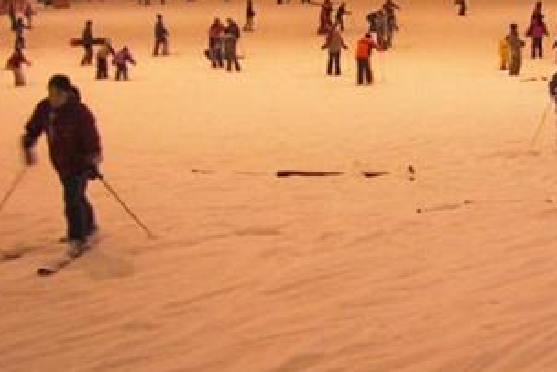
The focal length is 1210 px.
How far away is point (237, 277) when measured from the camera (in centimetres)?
942

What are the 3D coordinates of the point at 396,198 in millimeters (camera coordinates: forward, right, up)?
(12574, 1231, -134)

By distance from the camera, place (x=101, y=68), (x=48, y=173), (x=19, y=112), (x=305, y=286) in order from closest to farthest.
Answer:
(x=305, y=286) → (x=48, y=173) → (x=19, y=112) → (x=101, y=68)

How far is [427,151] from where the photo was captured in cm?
1574

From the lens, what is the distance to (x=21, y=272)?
32.1 feet

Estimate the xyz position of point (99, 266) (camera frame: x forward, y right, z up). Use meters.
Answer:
(9.89, -1.44, -0.65)

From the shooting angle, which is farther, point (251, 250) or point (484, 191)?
point (484, 191)

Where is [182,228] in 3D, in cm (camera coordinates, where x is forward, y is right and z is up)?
(1129, -89, -39)

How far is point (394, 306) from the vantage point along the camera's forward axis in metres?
8.54

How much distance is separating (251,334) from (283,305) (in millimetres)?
729

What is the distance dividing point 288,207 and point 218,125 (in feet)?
21.9

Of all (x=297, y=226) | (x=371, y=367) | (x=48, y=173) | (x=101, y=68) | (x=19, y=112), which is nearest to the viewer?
(x=371, y=367)

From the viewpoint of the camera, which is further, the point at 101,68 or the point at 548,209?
the point at 101,68

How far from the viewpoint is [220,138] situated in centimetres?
1725

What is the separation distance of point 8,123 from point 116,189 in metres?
6.53

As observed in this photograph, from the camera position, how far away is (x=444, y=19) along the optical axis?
1541 inches

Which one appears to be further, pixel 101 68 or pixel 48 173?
pixel 101 68

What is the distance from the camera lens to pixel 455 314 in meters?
8.30

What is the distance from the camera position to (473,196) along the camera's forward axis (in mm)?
12683

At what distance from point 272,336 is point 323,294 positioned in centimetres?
108

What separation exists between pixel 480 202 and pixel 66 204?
4.37 metres

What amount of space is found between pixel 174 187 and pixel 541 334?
6372 mm

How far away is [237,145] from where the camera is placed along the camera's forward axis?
1653 cm
